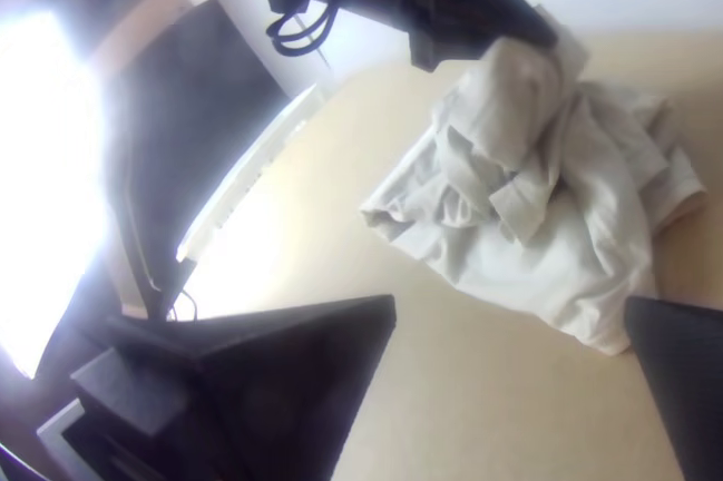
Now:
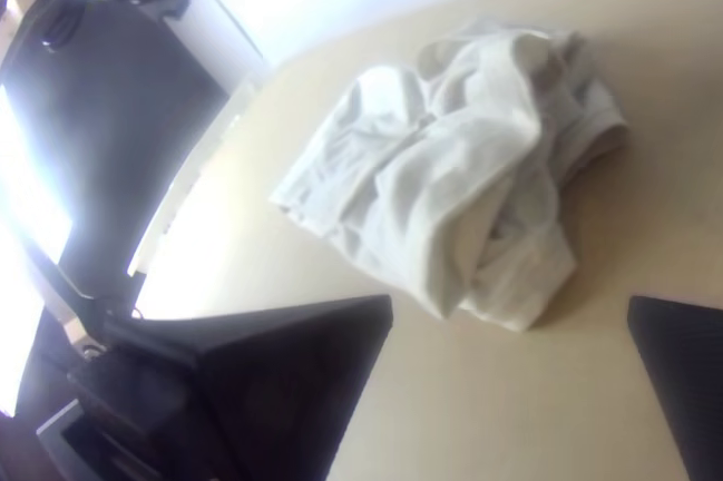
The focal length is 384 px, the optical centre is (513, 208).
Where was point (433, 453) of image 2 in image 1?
[521, 458]
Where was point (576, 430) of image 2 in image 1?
[648, 441]
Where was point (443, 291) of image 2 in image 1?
[555, 317]
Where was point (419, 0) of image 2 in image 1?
hidden
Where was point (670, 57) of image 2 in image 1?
out of view
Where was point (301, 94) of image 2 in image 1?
[376, 109]
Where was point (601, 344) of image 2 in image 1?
hidden
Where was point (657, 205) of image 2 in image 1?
out of view
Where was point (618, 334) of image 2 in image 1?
hidden
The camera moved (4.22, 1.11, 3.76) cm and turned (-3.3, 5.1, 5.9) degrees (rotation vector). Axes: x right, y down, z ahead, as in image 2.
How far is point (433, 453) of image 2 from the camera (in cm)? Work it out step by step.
Match in image 1: (521, 458)
Lens distortion: too large to triangulate
Depth ≈ 16.4 cm
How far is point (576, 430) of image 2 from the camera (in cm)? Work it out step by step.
Match in image 1: (648, 441)
Lens distortion: too large to triangulate
Depth ≈ 15.0 cm
